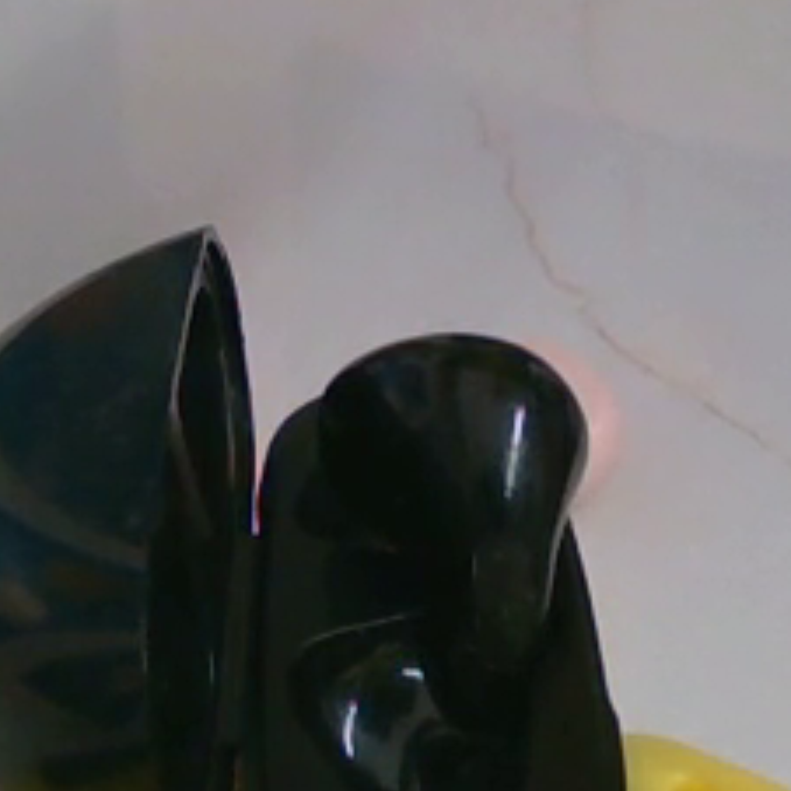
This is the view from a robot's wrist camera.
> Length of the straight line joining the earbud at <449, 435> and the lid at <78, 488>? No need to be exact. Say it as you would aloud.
two centimetres
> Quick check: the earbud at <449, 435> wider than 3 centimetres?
no
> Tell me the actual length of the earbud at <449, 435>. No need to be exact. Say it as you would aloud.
two centimetres
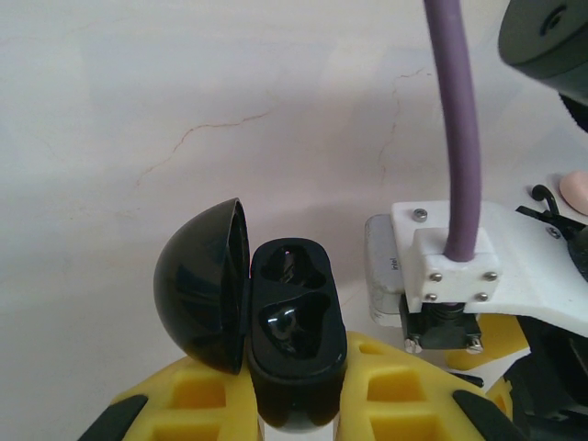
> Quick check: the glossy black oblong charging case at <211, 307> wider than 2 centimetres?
yes
